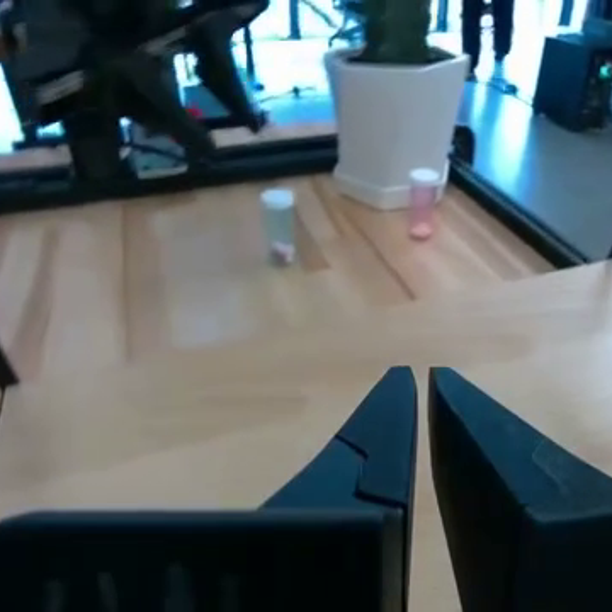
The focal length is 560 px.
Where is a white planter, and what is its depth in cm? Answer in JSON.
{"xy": [395, 101], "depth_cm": 50.3}
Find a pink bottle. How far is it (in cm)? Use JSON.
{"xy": [422, 177], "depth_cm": 48.5}
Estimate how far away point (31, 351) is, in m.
0.379
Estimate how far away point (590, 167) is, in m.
2.860
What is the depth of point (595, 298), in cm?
36.4
